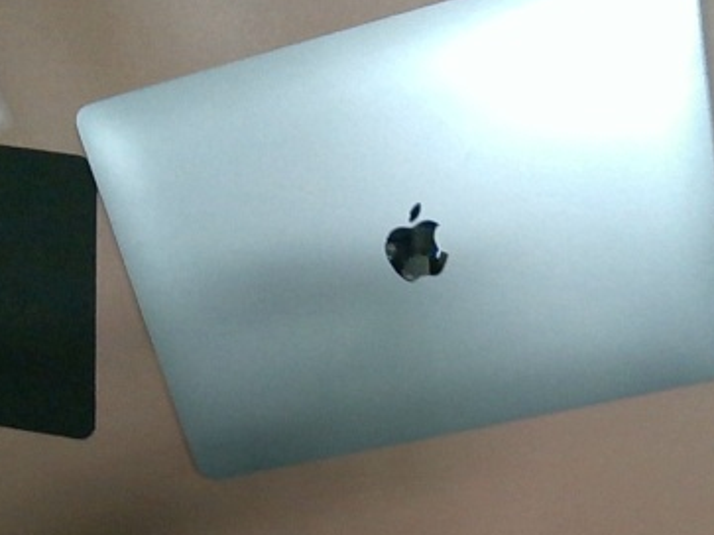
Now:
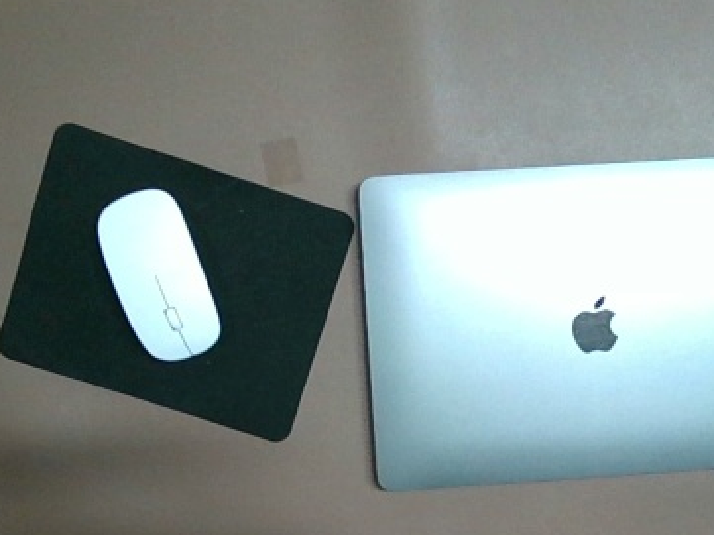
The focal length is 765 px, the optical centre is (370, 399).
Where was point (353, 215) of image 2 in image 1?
[86, 157]
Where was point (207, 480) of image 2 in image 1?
[22, 490]
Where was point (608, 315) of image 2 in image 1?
[430, 227]
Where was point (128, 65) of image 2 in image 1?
out of view
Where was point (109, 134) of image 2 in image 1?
out of view
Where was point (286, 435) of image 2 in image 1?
[91, 431]
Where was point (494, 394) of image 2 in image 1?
[310, 349]
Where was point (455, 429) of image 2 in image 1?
[273, 397]
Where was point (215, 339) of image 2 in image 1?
out of view
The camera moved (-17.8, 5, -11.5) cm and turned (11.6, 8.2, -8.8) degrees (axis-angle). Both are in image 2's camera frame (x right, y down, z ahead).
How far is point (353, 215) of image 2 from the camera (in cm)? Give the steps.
Same point in image 1: (86, 157)
Lens distortion: small
With the camera's turn undone = (86, 157) rotated by (-11.6, -8.2, 8.8) degrees = (2, 261)
Parallax in x = 2 - 353 = -351 px
Pixels from centre = 2 - 370 = -368 px
Depth = (focal length × move right - pixels from centre × move ahead) / parallax = (765 × (-17.8) - (-368) × (-11.5)) / (-351) = (-13617 - 4232) / (-351) = -17849 / (-351) = 50.9 cm
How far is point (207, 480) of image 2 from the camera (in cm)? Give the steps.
Same point in image 1: (22, 490)
Lens distortion: small
With the camera's turn undone = (22, 490) rotated by (-11.6, -8.2, 8.8) degrees = (-163, 596)
Parallax in x = -163 - 207 = -370 px
Pixels from centre = -163 - 370 = -533 px
Depth = (focal length × move right - pixels from centre × move ahead) / parallax = (765 × (-17.8) - (-533) × (-11.5)) / (-370) = (-13617 - 6129.5) / (-370) = -19746.5 / (-370) = 53.4 cm
